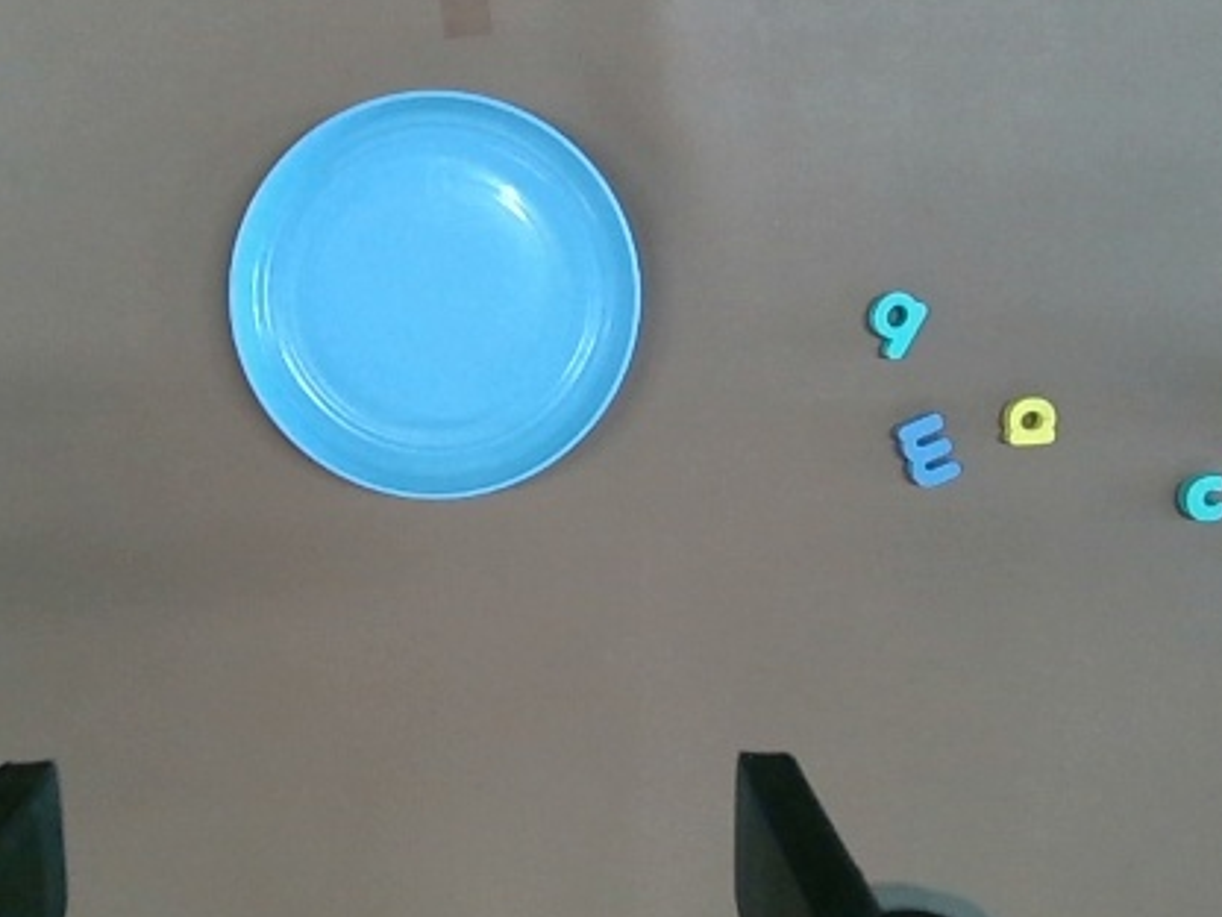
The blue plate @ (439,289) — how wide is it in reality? 19.8 centimeters
